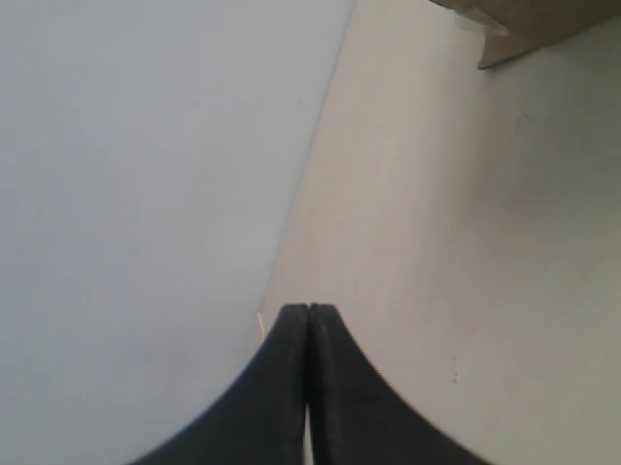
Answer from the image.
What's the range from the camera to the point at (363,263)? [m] ~0.463 m
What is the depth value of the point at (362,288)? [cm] ~45.6 cm
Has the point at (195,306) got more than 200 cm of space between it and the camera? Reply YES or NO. NO
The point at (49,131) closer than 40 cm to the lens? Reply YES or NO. NO
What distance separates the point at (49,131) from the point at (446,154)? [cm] ~45.6 cm
